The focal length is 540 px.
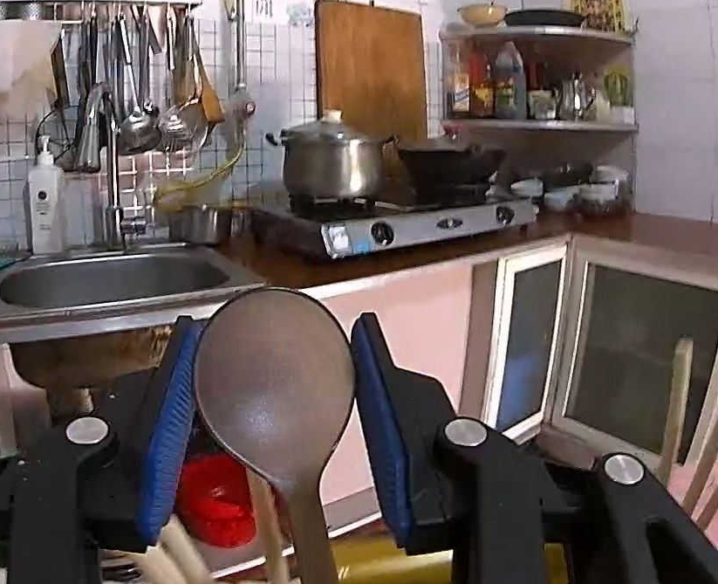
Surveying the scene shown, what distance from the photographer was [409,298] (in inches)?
48.81

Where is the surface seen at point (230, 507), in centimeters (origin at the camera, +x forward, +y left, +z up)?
(108.3, 25.7, -47.6)

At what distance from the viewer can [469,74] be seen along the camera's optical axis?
183.0 centimetres

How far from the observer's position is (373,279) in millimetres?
1066

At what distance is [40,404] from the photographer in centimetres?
128.3

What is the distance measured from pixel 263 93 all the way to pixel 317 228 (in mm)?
573

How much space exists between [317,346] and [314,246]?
1.000m

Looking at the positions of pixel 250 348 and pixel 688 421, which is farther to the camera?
pixel 688 421

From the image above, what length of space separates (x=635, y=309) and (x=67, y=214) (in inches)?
60.15

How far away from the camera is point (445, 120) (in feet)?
6.086

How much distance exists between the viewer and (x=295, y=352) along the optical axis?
4.75 inches

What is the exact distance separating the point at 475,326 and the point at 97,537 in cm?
139.2

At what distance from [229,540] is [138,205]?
85.0 centimetres

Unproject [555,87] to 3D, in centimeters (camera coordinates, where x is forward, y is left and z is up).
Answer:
(178.9, -74.4, 70.9)

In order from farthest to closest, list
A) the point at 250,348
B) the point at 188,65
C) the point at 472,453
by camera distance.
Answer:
the point at 188,65 → the point at 250,348 → the point at 472,453

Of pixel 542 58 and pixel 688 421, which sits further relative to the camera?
pixel 542 58

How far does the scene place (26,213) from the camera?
1147 mm

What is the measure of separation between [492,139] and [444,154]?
666 mm

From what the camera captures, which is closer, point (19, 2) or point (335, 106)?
point (19, 2)

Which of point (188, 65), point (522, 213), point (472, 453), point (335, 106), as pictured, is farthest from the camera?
point (335, 106)

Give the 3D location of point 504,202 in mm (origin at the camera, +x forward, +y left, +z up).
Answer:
(1450, -409, 237)

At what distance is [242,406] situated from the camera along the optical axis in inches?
4.53

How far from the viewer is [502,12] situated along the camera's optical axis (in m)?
1.692
